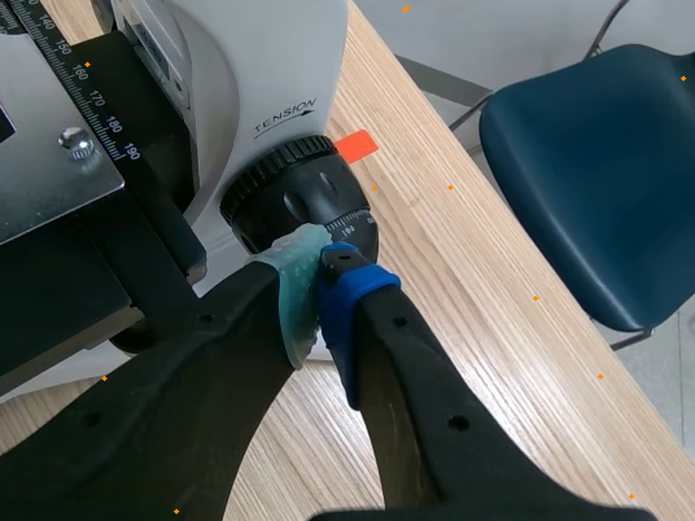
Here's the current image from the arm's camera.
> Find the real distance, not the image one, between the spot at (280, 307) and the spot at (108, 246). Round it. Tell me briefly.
Roughly 6 centimetres.
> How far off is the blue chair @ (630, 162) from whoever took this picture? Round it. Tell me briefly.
Roughly 82 centimetres.
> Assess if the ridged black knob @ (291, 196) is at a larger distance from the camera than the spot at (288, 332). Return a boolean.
true
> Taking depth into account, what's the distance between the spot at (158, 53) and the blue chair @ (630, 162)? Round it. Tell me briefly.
They're about 85 centimetres apart.
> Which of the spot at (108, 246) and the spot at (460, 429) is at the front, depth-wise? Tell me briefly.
Pretty sure it's the spot at (460, 429).
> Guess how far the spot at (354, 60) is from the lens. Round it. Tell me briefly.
39 centimetres.
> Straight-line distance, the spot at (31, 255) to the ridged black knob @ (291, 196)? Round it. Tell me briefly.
My estimate is 8 centimetres.
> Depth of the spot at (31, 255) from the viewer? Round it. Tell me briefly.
It's roughly 13 centimetres from the lens.
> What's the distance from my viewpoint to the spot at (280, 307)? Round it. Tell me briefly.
Estimated at 11 centimetres.
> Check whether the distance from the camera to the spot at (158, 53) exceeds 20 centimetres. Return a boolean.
false
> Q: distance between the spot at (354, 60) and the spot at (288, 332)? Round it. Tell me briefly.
~33 centimetres
